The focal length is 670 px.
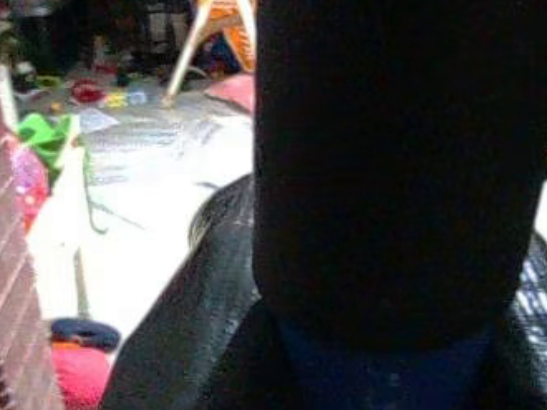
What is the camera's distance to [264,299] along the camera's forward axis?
0.064 meters

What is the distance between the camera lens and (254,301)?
65 millimetres

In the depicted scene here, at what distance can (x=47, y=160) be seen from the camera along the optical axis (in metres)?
1.104

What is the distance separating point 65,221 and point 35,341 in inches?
13.58

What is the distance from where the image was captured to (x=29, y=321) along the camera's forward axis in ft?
2.558

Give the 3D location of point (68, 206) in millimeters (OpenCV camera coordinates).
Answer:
(-342, 0, 1142)

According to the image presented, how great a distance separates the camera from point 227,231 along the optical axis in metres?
0.075

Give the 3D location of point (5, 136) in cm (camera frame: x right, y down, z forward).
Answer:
(-28.7, -7.4, 72.8)

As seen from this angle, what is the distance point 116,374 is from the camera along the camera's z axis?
0.210 ft

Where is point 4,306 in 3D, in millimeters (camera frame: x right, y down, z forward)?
(-274, 102, 703)

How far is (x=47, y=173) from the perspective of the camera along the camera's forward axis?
3.622ft

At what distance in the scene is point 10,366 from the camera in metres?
0.714

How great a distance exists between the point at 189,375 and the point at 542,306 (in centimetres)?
3.4

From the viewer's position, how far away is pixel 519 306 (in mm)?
65
